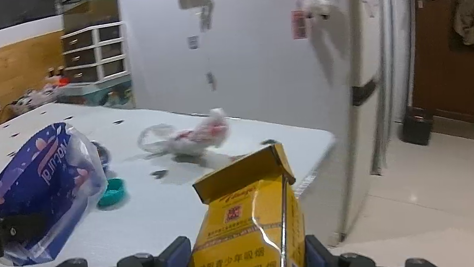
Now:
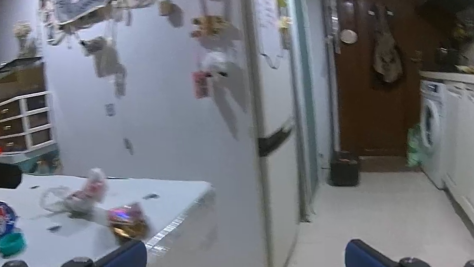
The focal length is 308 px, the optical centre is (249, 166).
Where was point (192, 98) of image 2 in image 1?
[288, 38]
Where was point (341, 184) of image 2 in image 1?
[411, 141]
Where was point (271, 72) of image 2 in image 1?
[369, 21]
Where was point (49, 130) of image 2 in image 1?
[122, 61]
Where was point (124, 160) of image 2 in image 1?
[207, 96]
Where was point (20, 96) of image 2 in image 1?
[91, 26]
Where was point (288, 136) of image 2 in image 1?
[375, 87]
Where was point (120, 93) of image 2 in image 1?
[206, 26]
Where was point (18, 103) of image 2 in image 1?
[90, 33]
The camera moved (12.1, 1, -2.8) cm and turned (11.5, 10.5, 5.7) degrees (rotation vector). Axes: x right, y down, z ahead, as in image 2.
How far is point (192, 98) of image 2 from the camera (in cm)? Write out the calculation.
Same point in image 1: (288, 38)
Lens distortion: too large to triangulate
Estimated depth ~ 113.4 cm
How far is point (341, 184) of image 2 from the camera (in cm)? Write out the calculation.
Same point in image 1: (411, 141)
Lens distortion: too large to triangulate
Estimated depth ~ 246.0 cm
